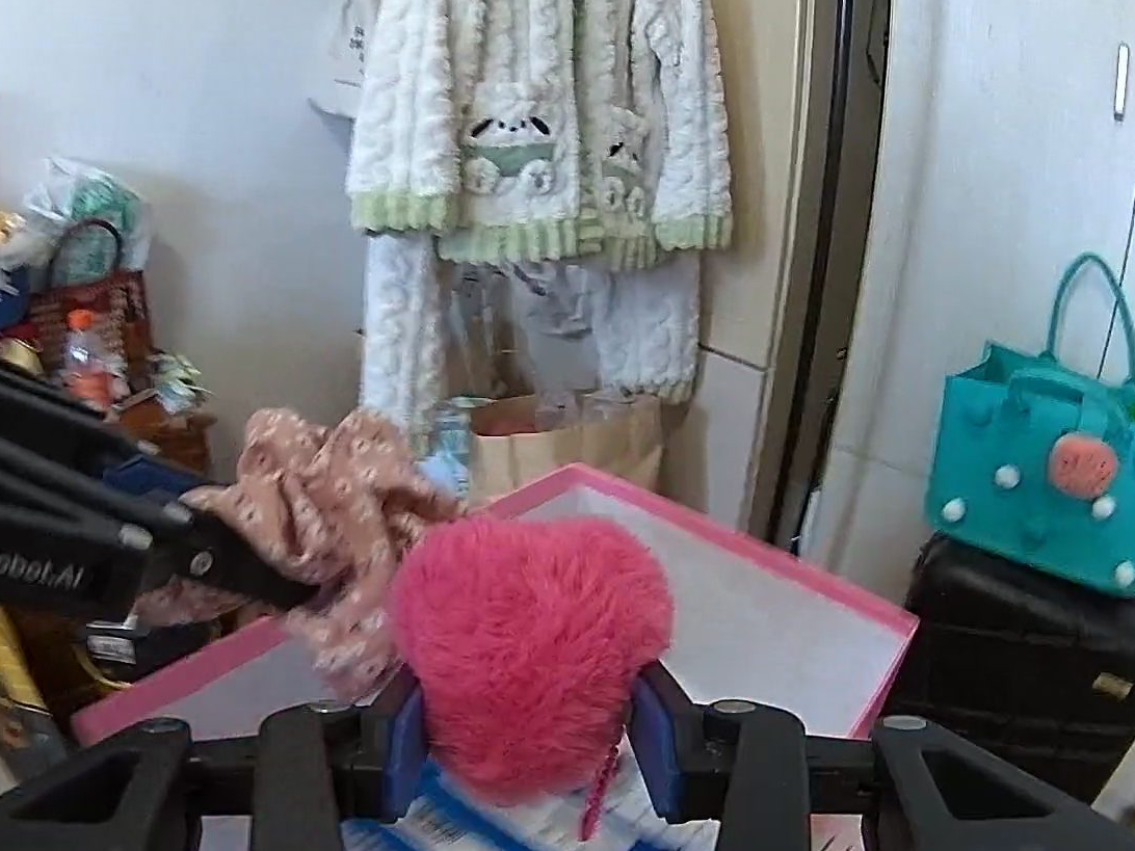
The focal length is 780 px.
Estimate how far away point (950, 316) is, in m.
0.88
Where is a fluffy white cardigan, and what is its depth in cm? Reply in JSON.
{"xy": [544, 98], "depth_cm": 87.5}
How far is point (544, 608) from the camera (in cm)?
13.3
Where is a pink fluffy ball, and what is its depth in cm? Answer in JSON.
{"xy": [526, 628], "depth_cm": 13.1}
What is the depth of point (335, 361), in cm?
159.7
